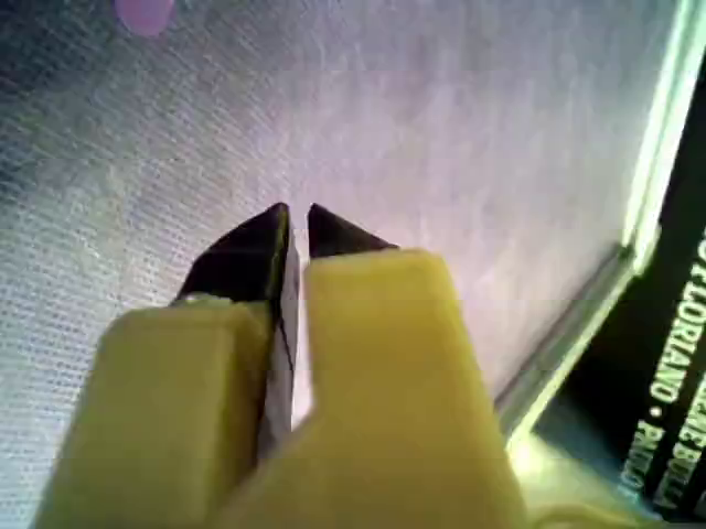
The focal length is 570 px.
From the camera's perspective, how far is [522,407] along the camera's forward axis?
436 mm

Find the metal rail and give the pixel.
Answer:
(651,144)

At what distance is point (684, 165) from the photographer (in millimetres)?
521

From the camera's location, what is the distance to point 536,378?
1.467 ft

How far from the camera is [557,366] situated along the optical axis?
45.4 cm
